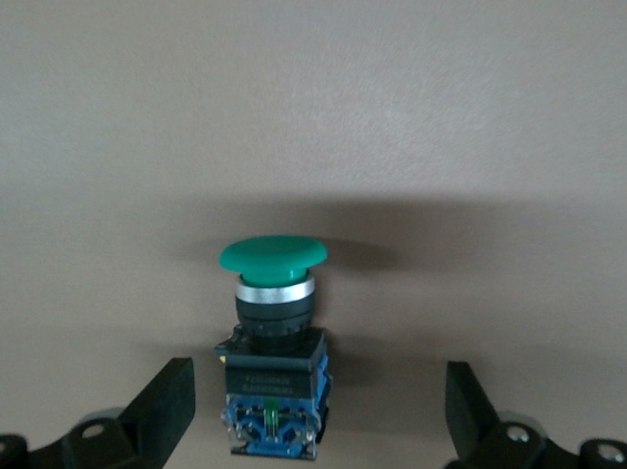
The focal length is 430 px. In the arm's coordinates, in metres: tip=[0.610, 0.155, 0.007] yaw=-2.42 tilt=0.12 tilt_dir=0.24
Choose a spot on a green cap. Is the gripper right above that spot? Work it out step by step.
Green cap: pixel (266, 261)
Where the gripper would land: (324, 371)
Gap right in the picture ≈ -0.014 m
Gap up in the picture ≈ 0.047 m
Picture right, in the arm's axes = (cos(yaw), sin(yaw)) = (cos(-2.42), sin(-2.42)) = (-0.751, -0.661)
Picture up, in the arm's axes = (-sin(yaw), cos(yaw)) = (0.661, -0.751)
Move = gap right × picture right + gap up × picture up = -0.014 × (-0.751, -0.661) + 0.047 × (0.661, -0.751) = (0.042, -0.026) m
Target = tip + move = (0.610, 0.155) + (0.042, -0.026) = (0.652, 0.129) m
Length of the move = √(0.042² + (-0.026)²) = 0.049 m
Lined up (within 0.02 m)? 0.049 ≥ 0.02, so no
